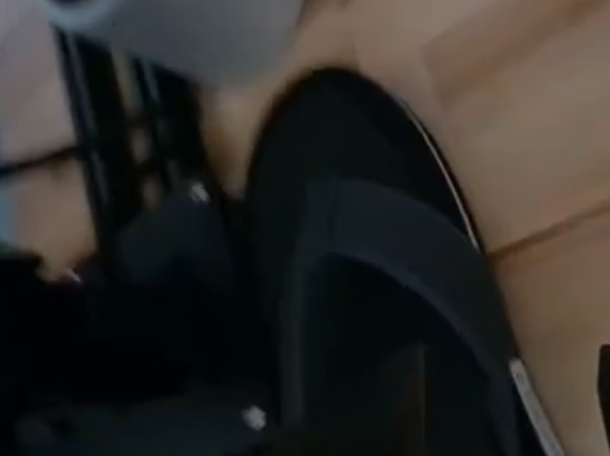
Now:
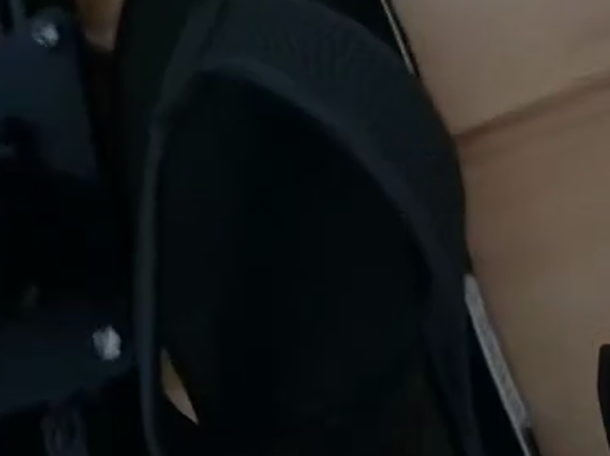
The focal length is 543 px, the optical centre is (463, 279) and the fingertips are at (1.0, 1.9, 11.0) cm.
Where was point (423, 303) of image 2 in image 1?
[485, 389]
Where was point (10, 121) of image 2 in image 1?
[178, 258]
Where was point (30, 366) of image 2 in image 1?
[197, 439]
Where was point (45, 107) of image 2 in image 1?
[201, 246]
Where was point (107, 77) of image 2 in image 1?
[240, 216]
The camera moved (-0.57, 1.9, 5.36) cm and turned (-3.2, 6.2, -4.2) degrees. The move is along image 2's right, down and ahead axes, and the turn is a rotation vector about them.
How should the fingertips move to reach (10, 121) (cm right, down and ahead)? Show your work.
Same point in image 1: (178, 258)
Lens distortion: small
Without the rotation = (178, 258) rotated by (3.2, -6.2, 4.2) degrees = (100, 200)
Shift in x = 100 - 10 = 90 px
Pixels from centre = 100 - 463 = -363 px
Depth = (focal length × move right - pixels from centre × move ahead) / shift = (543 × (-0.57) - (-363) × 5.36) / 90 = (-309.51 - (-1945.68)) / 90 = 1636.17 / 90 = 18.2 cm
Right of the camera ≈ -15.4 cm
Down from the camera ≈ -5.4 cm
Offset = (right, down, depth) - fingertips = (-15.4, -5.4, 18.2) - (1.0, 1.9, 11.0) = (-16.4, -7.3, 7.2) cm
Between the fingers? no
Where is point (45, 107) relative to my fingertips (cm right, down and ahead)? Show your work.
Same point in image 1: (201, 246)
Lens distortion: small
Without the rotation = (201, 246) rotated by (3.2, -6.2, 4.2) degrees = (127, 190)
Shift in y = 190 - 107 = 83 px
Pixels from centre = 190 - 279 = -89 px
Depth = (focal length × move down - pixels from centre × move ahead) / shift = (543 × 1.9 - (-89) × 5.36) / 83 = (1031.7 - (-477.04)) / 83 = 1508.74 / 83 = 18.2 cm
Right of the camera ≈ -14.2 cm
Down from the camera ≈ -5.9 cm
Offset = (right, down, depth) - fingertips = (-14.2, -5.9, 18.2) - (1.0, 1.9, 11.0) = (-15.2, -7.8, 7.2) cm
Between the fingers? no
